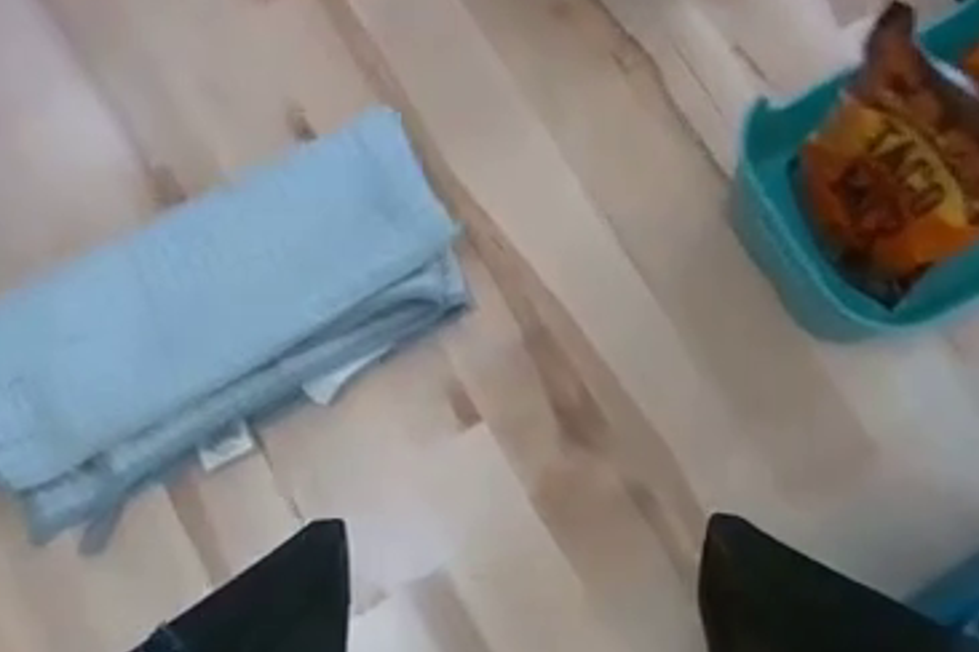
Suppose someone nudged the brown packet located at <921, 169> closer to the gripper. In the camera's view, would it shift left or right? Answer in JSON.
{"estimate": "left"}
Turning the image 90 degrees clockwise, in which half would the brown packet located at <921, 169> land, top or bottom? Answer in JSON.
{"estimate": "bottom"}
